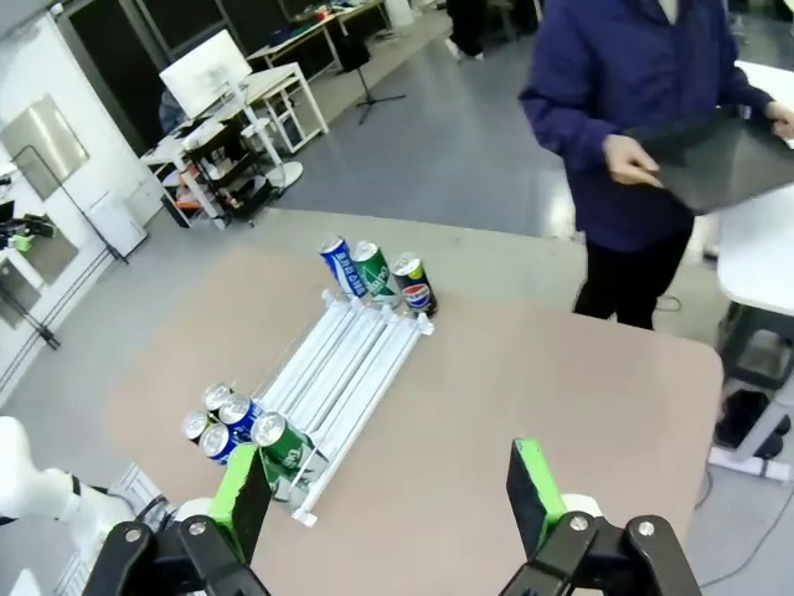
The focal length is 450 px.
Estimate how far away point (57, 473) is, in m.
0.718
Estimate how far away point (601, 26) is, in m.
0.536
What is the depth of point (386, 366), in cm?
73.4
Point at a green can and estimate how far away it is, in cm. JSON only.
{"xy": [367, 257], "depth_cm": 74.2}
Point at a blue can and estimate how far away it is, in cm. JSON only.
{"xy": [335, 248], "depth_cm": 79.3}
